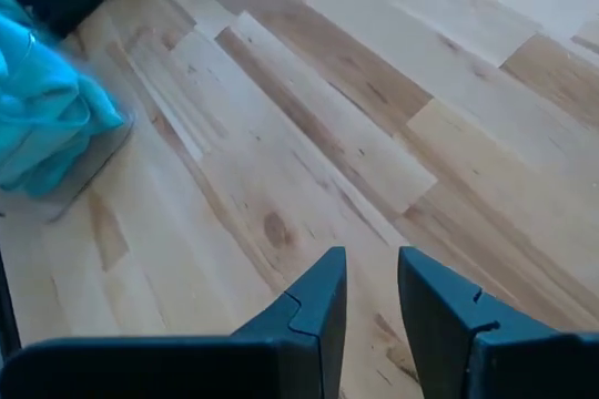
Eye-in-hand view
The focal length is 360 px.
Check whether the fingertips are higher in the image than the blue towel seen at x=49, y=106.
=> No.
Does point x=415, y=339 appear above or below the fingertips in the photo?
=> In the photo, point x=415, y=339 is below the fingertips.
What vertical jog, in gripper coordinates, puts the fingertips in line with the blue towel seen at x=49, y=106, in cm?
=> It's 2.4 cm up in the gripper's frame.
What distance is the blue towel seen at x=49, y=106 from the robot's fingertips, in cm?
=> It measures 33.7 cm.
